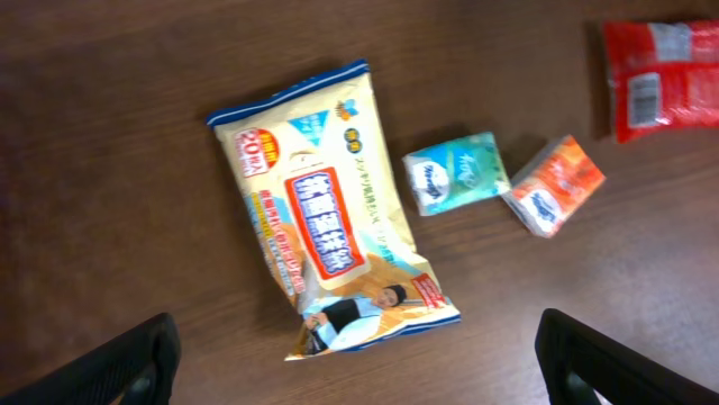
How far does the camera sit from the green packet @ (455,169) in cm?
Roughly 29.9 cm.
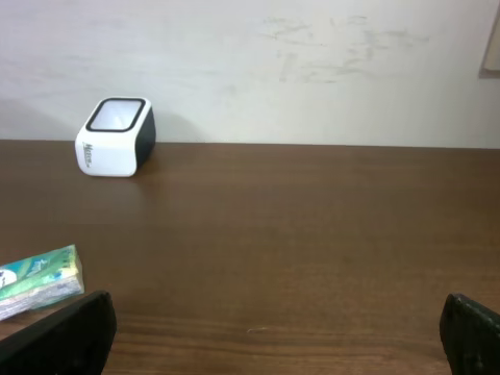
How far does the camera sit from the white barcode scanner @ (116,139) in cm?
Roughly 48.7 cm.
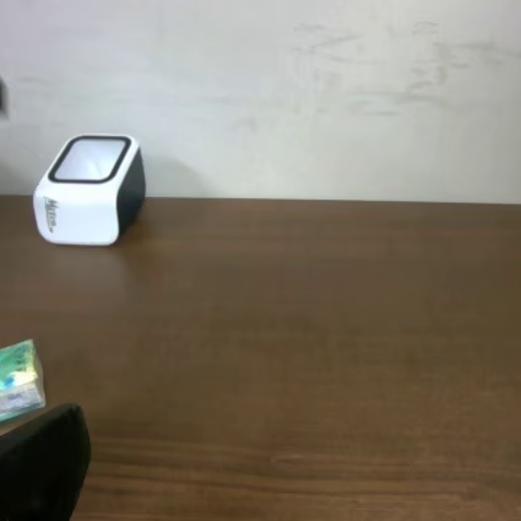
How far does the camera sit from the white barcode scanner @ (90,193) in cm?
Roughly 48.7 cm.
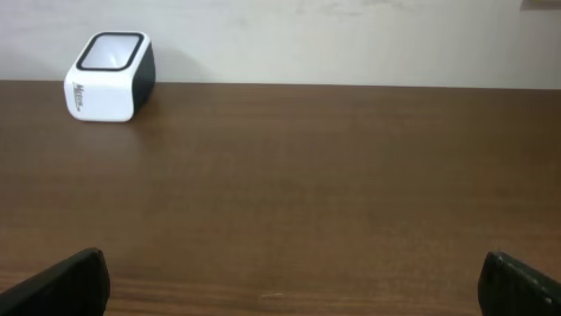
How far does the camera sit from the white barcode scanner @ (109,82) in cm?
Roughly 48.7 cm.
